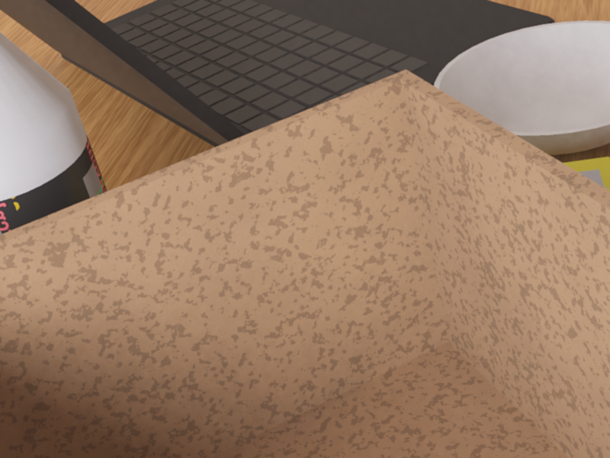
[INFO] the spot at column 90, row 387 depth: 36 cm.
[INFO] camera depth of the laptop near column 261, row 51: 69 cm.
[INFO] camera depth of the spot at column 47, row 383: 35 cm.
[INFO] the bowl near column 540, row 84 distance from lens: 58 cm.
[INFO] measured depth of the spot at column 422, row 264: 40 cm.
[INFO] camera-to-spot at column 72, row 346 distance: 35 cm.
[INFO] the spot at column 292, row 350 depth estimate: 39 cm.
